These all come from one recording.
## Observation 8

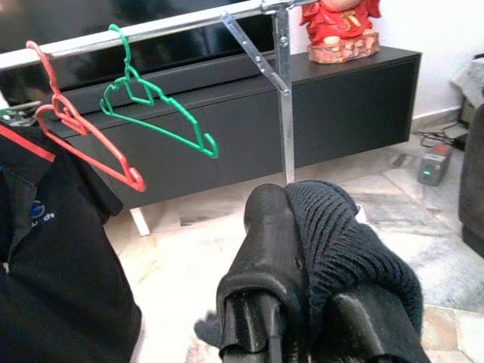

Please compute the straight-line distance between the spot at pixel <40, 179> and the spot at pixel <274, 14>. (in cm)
Close to 50.8cm.
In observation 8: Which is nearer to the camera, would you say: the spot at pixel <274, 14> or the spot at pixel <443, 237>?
The closer one is the spot at pixel <274, 14>.
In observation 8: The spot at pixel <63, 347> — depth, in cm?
That's 62.6cm.
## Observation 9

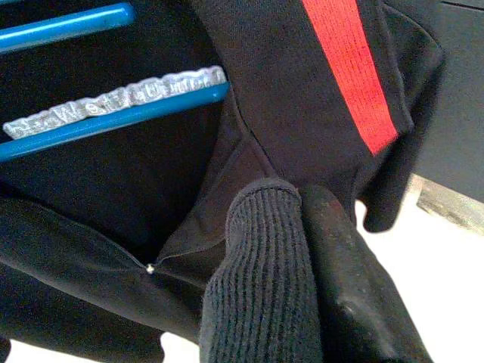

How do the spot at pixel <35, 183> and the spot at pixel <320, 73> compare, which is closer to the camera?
That would be the spot at pixel <320, 73>.
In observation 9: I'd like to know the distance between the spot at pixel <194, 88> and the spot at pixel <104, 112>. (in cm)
Best guess: 4.9cm.
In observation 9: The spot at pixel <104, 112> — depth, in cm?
It's roughly 16.0cm from the lens.
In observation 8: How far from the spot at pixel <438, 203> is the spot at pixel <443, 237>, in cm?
17.2cm or so.
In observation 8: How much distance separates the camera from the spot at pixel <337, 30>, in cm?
Around 104.9cm.
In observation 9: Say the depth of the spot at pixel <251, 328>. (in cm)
That's 5.5cm.
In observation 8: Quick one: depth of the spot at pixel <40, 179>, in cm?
That's 56.5cm.
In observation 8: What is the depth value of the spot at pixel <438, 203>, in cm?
I'd estimate 114.4cm.
